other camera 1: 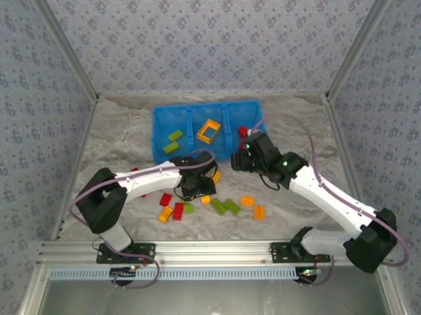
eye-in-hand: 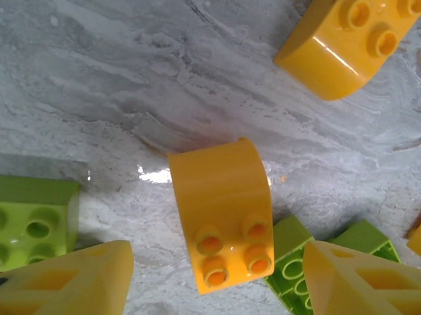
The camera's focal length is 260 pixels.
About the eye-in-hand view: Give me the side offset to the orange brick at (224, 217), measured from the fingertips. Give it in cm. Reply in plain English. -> To line the gripper up with the orange brick at (224, 217), it needs to move 0.2 centimeters to the right.
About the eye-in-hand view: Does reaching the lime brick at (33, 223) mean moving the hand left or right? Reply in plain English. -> Relative to my fingers, the lime brick at (33, 223) is on my left.
